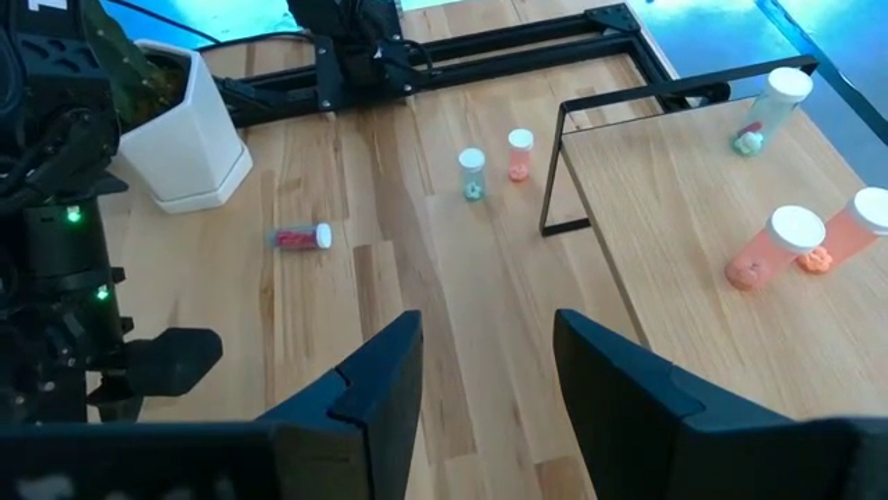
Which half, bottom or top, does the orange bottle at (858, 224) occupy after the frame is given a three-quarter turn clockwise?
(A) bottom (B) top
B
To reach the orange bottle at (858, 224) from the image centre, should the gripper move towards or away from the image's right edge?
(A) towards (B) away from
A
Suppose a grasp at the current spot misses the pink bottle at (791, 236). Seen from the camera, which side of the empty grasp is the pink bottle at (791, 236) on, right or left?
(A) right (B) left
A
